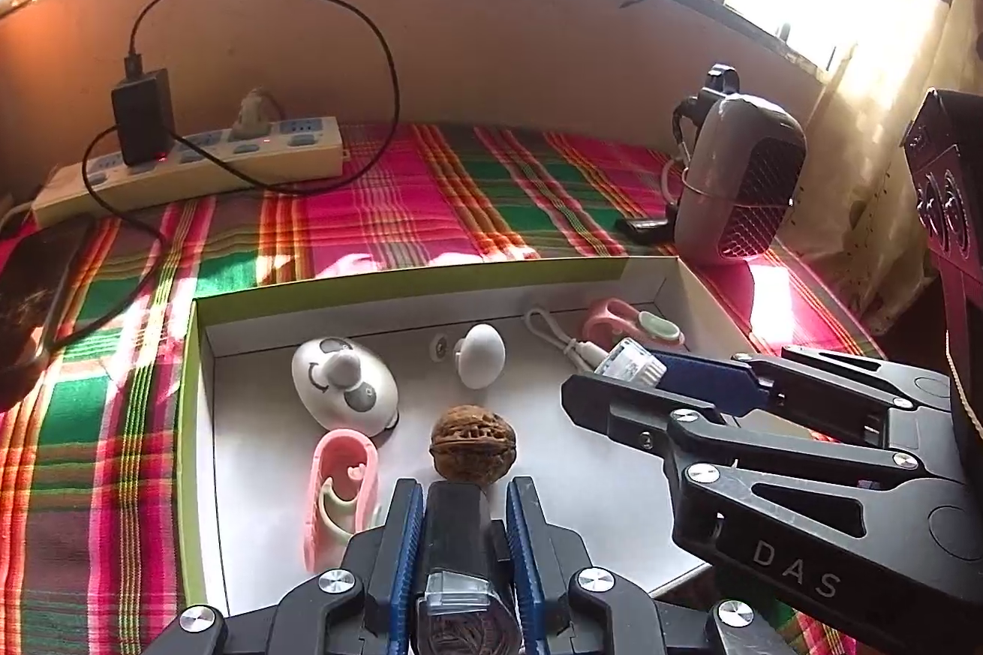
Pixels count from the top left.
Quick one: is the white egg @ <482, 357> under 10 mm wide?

No.

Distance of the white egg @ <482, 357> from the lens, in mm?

180 mm.

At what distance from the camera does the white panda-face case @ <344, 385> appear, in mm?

159 mm.

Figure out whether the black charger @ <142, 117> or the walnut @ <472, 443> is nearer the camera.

The walnut.

